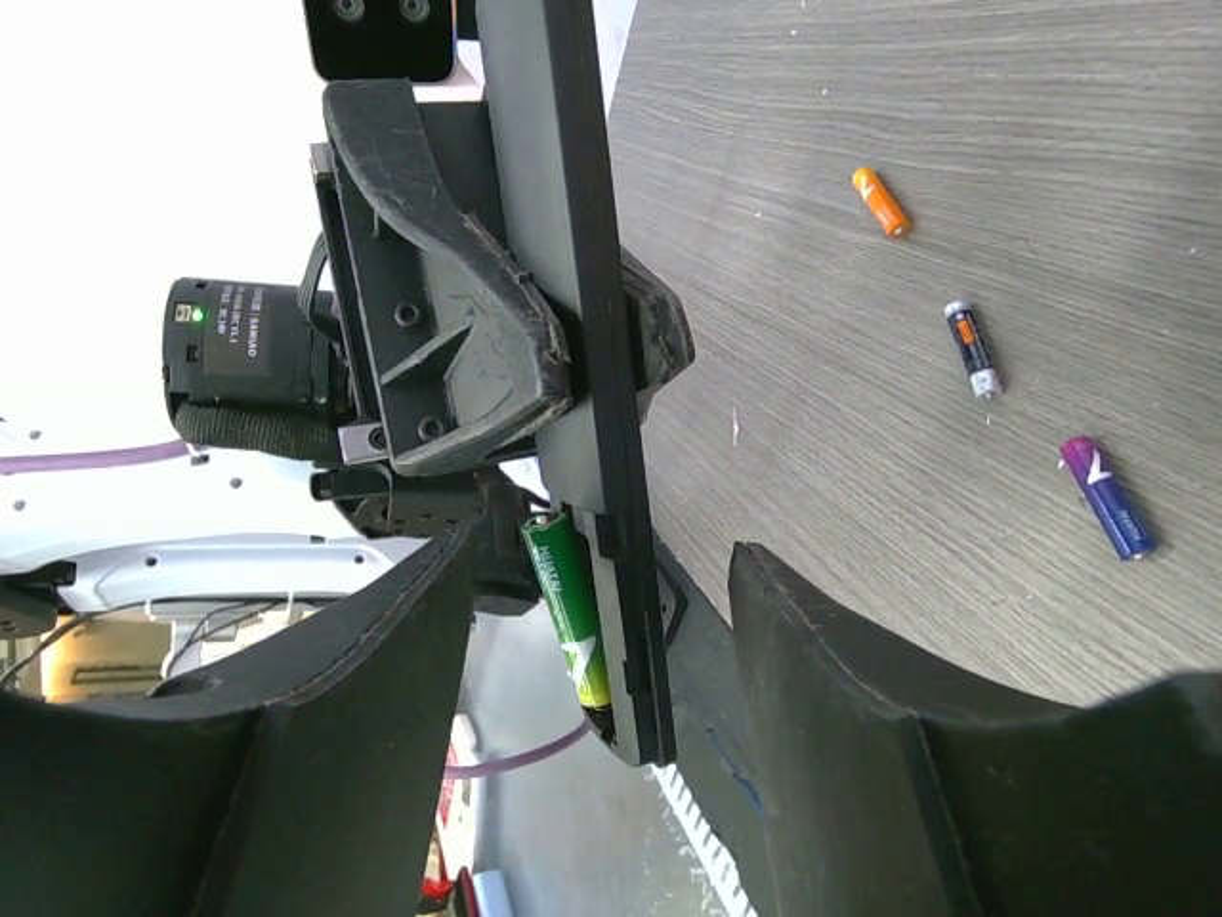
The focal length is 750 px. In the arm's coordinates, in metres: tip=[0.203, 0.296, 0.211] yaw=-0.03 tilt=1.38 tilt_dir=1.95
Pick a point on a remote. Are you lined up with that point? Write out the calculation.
Remote: pixel (575, 287)
Spot straight below the gripper: (599, 548)
Gap right in the picture ≈ 0.031 m (measured parallel to the ground, though from here the point appears left of the landing spot)
Gap up in the picture ≈ 0.038 m
Picture right, in the arm's axes = (cos(yaw), sin(yaw)) = (cos(-0.03), sin(-0.03)) = (1.000, -0.030)
Picture up, in the arm's axes = (-sin(yaw), cos(yaw)) = (0.030, 1.000)
Move = gap right × picture right + gap up × picture up = 0.031 × (1.000, -0.030) + 0.038 × (0.030, 1.000) = (0.032, 0.037) m
Target = tip + move = (0.203, 0.296) + (0.032, 0.037) = (0.235, 0.333) m
Distance to move = √(0.032² + 0.037²) = 0.049 m
Lined up (within 0.02 m)? 0.049 ≥ 0.02, so no
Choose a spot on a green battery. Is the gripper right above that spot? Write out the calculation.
Green battery: pixel (569, 612)
Spot straight below the gripper: (599, 548)
Gap right in the picture ≈ -0.013 m
Gap up in the picture ≈ -0.012 m
Picture right, in the arm's axes = (cos(yaw), sin(yaw)) = (cos(-0.03), sin(-0.03)) = (1.000, -0.030)
Picture up, in the arm's axes = (-sin(yaw), cos(yaw)) = (0.030, 1.000)
Move = gap right × picture right + gap up × picture up = -0.013 × (1.000, -0.030) + (-0.012) × (0.030, 1.000) = (-0.013, -0.012) m
Target = tip + move = (0.203, 0.296) + (-0.013, -0.012) = (0.190, 0.284) m
Distance to move = √((-0.013)² + (-0.012)²) = 0.018 m
Lined up (within 0.02 m)? 0.018 < 0.02, so yes
